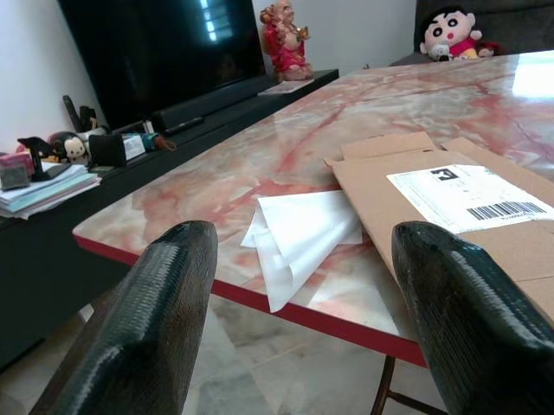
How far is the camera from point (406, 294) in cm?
9.6

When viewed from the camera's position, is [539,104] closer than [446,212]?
No

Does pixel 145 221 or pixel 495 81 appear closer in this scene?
pixel 145 221

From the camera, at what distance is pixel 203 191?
0.41 meters

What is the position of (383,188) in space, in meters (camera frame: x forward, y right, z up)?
(0.298, 0.089, 0.015)

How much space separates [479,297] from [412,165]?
289mm

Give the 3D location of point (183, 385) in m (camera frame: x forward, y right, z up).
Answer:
(0.073, -0.020, -0.037)

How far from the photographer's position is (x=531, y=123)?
0.41 meters

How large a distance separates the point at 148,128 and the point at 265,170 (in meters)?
1.07

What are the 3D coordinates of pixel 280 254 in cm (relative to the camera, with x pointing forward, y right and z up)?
(26.5, 0.2, -3.6)

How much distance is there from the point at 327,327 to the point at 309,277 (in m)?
0.04

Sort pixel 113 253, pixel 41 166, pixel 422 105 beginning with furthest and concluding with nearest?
pixel 41 166 > pixel 422 105 > pixel 113 253

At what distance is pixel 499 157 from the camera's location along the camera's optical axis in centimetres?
33.0

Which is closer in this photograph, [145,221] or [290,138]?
[145,221]

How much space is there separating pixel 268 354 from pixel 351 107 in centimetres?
77.6

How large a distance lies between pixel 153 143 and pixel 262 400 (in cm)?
85.3

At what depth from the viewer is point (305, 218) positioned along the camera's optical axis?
29.8cm

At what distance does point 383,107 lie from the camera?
0.59 m

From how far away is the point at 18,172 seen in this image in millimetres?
904

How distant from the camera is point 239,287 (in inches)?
9.76

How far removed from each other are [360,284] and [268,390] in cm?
86.8

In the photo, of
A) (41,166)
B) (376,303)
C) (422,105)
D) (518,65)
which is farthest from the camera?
(41,166)

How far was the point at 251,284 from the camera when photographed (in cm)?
24.7
